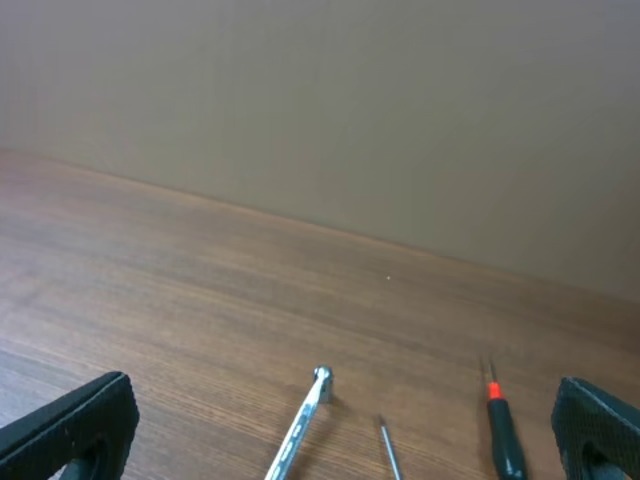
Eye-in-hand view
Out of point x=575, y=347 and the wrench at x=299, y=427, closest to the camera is the wrench at x=299, y=427.
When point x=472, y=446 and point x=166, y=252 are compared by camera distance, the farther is point x=166, y=252.
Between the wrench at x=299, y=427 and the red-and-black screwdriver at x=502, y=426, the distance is 15.8 cm.
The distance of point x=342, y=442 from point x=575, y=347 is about 30.1 cm.
